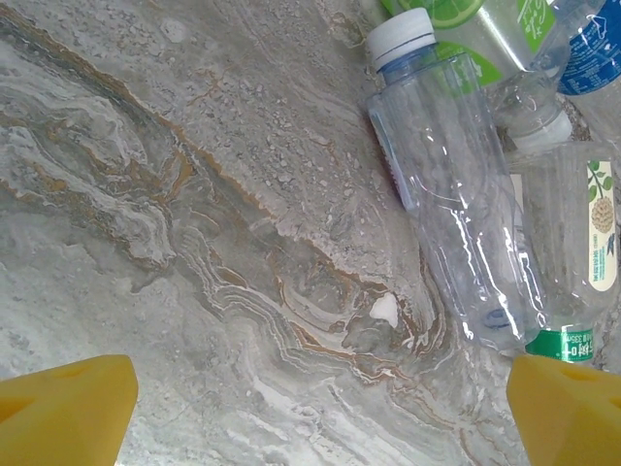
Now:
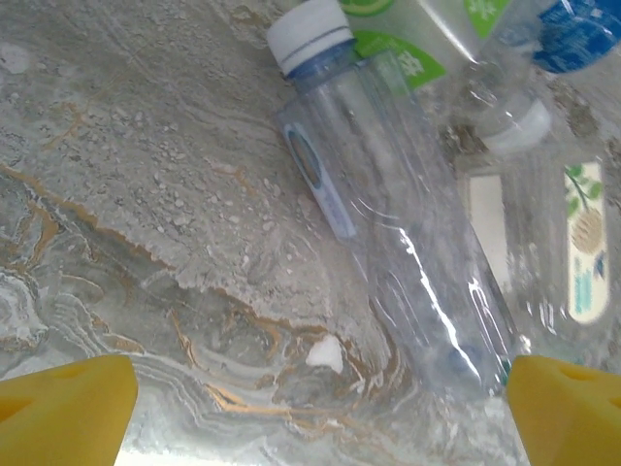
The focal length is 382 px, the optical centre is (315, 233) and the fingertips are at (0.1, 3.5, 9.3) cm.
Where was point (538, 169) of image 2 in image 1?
[565, 162]
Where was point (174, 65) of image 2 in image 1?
[287, 51]
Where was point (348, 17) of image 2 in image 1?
[433, 27]
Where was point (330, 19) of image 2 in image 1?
[421, 27]
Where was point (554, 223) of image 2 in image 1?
[578, 206]
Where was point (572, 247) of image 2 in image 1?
[592, 226]
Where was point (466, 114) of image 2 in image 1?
[505, 116]
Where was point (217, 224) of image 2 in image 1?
[310, 185]
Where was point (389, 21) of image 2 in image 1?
[462, 34]
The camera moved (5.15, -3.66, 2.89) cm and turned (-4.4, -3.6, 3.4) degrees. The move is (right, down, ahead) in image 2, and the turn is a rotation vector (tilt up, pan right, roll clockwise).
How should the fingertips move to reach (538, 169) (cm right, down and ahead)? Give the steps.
In image 1: (565, 162)
Lens distortion: small
Without the rotation = (565, 162) rotated by (4.4, 3.6, -3.4) degrees = (600, 111)
Shift in x = 600 - 538 = 62 px
Pixels from centre = 600 - 315 = 285 px
Depth = (focal length × move right - pixels from centre × move ahead) / shift = (382 × 5.15 - 285 × 2.89) / 62 = (1967.3 - 823.65) / 62 = 1143.65 / 62 = 18.4 cm
Right of the camera = (x - centre x) × depth / focal length = (538 - 315) × 18.4 / 382 = 10.7 cm
Down from the camera = (y - centre y) × depth / focal length = (169 - 233) × 18.4 / 382 = -3.1 cm
Offset = (right, down, depth) - fingertips = (10.7, -3.1, 18.4) - (0.1, 3.5, 9.3) = (10.6, -6.6, 9.1) cm
Is that point where the fingertips would close? no
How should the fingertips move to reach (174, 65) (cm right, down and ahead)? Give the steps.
In image 1: (287, 51)
Lens distortion: small
Without the rotation = (287, 51) rotated by (4.4, 3.6, -3.4) degrees = (298, 16)
Shift in x = 298 - 174 = 124 px
Pixels from centre = 298 - 315 = -17 px
Depth = (focal length × move right - pixels from centre × move ahead) / shift = (382 × 5.15 - (-17) × 2.89) / 124 = (1967.3 - (-49.13)) / 124 = 2016.43 / 124 = 16.3 cm
Right of the camera = (x - centre x) × depth / focal length = (174 - 315) × 16.3 / 382 = -6.0 cm
Down from the camera = (y - centre y) × depth / focal length = (65 - 233) × 16.3 / 382 = -7.2 cm
Offset = (right, down, depth) - fingertips = (-6.0, -7.2, 16.3) - (0.1, 3.5, 9.3) = (-6.1, -10.7, 7.0) cm
Is that point where the fingertips would close? no
